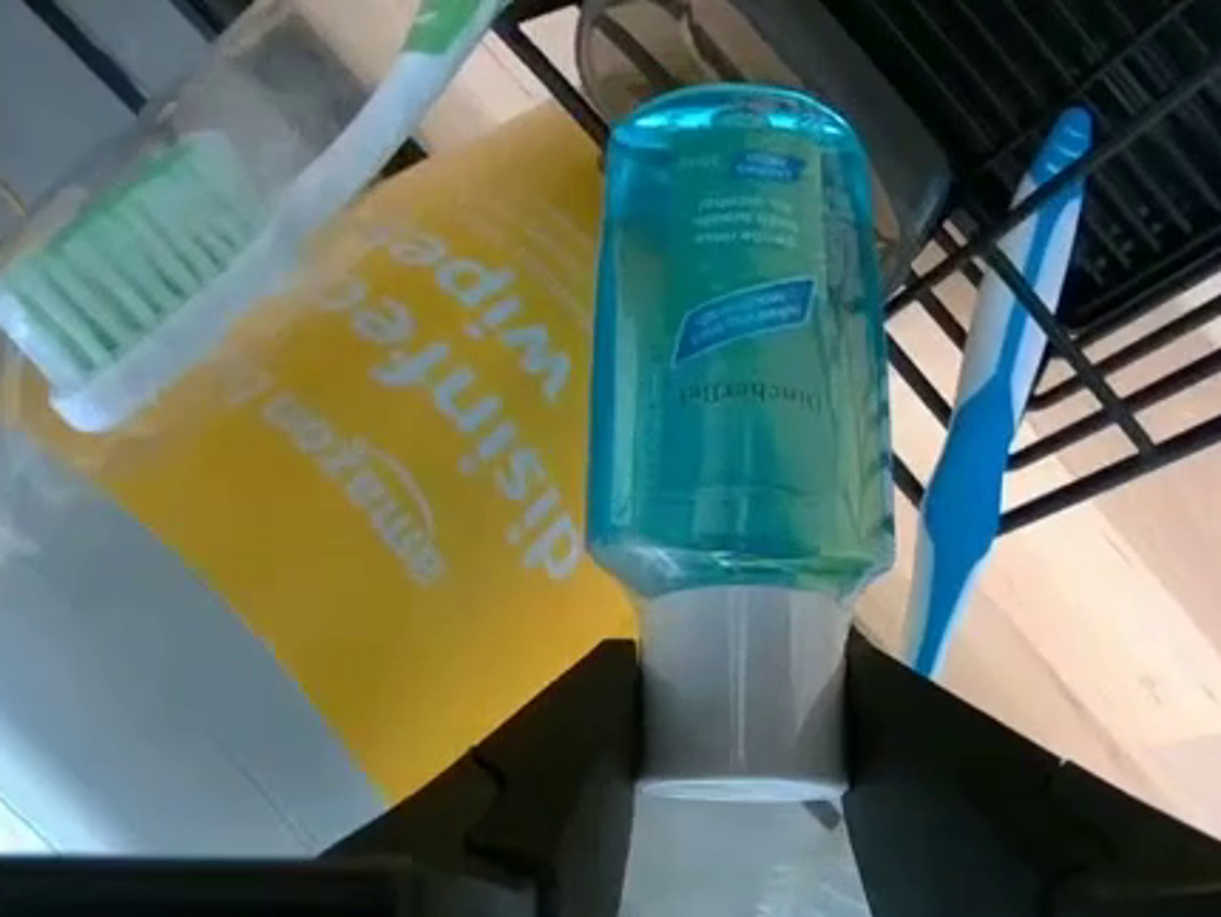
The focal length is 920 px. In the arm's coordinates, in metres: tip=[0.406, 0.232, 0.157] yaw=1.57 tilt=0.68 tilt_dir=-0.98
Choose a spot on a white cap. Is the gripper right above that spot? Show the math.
White cap: at (742, 643)
Where the gripper would land: (948, 396)
Offset right in the image ~ 0.004 m
Offset up in the image ~ 0.017 m (as if seen from straight overhead; perspective puts the point's pixel below the landing spot)
Image right, in the arm's axes = (cos(yaw), sin(yaw)) = (cos(1.57), sin(1.57)) = (0.001, 1.000)
Image up, in the arm's axes = (-sin(yaw), cos(yaw)) = (-1.000, 0.001)
Move = offset right * image right + offset up * image up = 0.004 * (0.001, 1.000) + 0.017 * (-1.000, 0.001) = (-0.017, 0.004) m
Goal = tip + move = (0.406, 0.232) + (-0.017, 0.004) = (0.389, 0.236) m
Distance to move = sqrt((-0.017)**2 + 0.004**2) = 0.017 m
Lined up (within 0.02 m)? 0.017 < 0.02, so yes
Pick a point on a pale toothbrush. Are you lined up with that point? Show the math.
Pale toothbrush: at (964, 498)
Where the gripper would land: (948, 396)
Offset right in the image ~ 0.010 m
Offset up in the image ~ -0.006 m
Image right, in the arm's axes = (cos(yaw), sin(yaw)) = (cos(1.57), sin(1.57)) = (0.001, 1.000)
Image up, in the arm's axes = (-sin(yaw), cos(yaw)) = (-1.000, 0.001)
Move = offset right * image right + offset up * image up = 0.010 * (0.001, 1.000) + (-0.006) * (-1.000, 0.001) = (0.006, 0.010) m
Goal = tip + move = (0.406, 0.232) + (0.006, 0.010) = (0.412, 0.242) m
Distance to move = sqrt(0.006**2 + 0.010**2) = 0.012 m
Lined up (within 0.02 m)? 0.012 < 0.02, so yes
